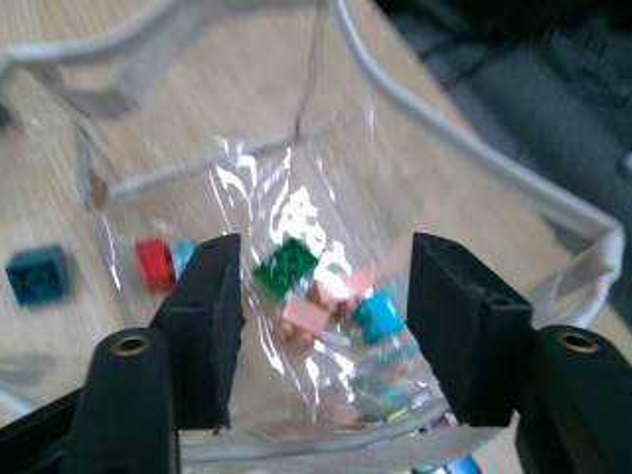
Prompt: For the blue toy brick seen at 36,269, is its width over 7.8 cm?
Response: no

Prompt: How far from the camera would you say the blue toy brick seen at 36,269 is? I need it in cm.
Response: 29.6 cm

